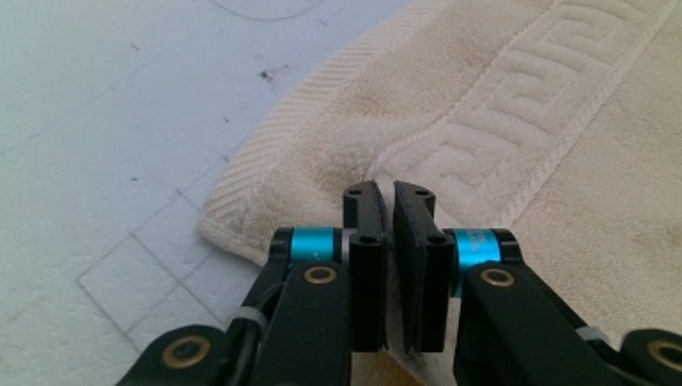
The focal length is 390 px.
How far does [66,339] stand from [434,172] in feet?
0.39

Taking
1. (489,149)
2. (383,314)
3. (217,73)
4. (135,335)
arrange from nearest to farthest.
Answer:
(383,314), (135,335), (489,149), (217,73)

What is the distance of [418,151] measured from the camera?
0.431 ft

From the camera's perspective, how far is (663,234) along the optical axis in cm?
13.6

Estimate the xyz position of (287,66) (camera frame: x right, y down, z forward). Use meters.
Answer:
(-0.022, -0.053, 0.163)

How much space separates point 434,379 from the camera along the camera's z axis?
0.09 meters

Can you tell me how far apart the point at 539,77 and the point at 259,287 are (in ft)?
0.50

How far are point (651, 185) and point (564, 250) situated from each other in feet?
0.17

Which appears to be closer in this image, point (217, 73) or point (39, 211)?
point (39, 211)

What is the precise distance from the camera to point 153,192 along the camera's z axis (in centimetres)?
13.1

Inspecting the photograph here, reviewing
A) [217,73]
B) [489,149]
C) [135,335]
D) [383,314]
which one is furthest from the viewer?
[217,73]

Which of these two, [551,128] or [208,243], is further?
[551,128]

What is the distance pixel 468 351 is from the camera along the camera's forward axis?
72mm

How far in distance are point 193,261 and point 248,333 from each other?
0.07m

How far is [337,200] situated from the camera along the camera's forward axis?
0.12 meters

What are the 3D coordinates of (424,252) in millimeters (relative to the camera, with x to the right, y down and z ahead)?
(17, 12, 77)

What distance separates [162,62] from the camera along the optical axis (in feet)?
0.52

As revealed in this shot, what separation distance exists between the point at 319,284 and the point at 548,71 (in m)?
0.15

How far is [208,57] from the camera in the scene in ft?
0.53

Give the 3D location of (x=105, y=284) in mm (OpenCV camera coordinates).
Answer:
(-71, 27, 116)

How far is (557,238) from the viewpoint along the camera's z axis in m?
0.13
